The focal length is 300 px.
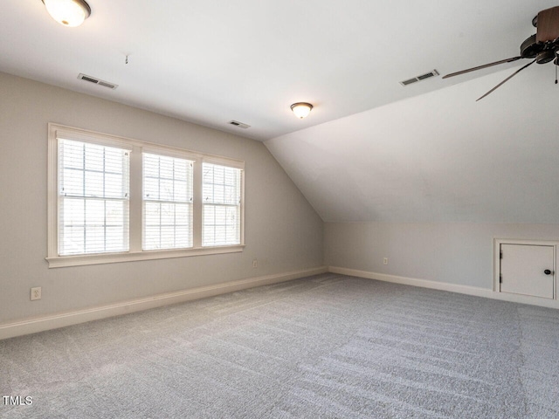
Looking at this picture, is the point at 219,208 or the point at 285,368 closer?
the point at 285,368

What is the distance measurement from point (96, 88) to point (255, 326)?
3.11 metres

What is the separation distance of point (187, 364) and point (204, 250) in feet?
7.24

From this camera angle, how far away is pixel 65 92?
331 cm

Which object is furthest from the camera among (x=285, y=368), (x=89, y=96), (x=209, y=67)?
(x=89, y=96)

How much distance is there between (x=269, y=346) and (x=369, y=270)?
3.73 m

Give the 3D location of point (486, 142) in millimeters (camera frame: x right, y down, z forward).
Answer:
(2428, -785, 3576)

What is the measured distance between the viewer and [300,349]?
272 cm

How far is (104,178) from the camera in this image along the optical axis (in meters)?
3.56

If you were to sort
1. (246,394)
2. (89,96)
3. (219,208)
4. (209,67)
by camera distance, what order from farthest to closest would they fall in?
1. (219,208)
2. (89,96)
3. (209,67)
4. (246,394)

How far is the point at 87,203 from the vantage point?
11.2 feet

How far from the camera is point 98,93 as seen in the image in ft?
11.3

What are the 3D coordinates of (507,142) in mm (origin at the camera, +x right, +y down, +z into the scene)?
(2599, -760, 3463)

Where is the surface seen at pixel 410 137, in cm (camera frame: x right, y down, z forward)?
(170, -94, 396)

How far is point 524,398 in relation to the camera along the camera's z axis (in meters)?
2.00

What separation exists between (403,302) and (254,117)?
331 centimetres

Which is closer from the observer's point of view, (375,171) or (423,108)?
(423,108)

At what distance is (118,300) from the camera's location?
3627mm

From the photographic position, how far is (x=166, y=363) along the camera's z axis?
2426mm

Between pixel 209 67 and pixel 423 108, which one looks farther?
pixel 423 108

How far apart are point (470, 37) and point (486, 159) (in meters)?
1.92

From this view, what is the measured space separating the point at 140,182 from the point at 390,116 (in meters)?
3.25

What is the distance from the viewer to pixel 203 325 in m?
3.29
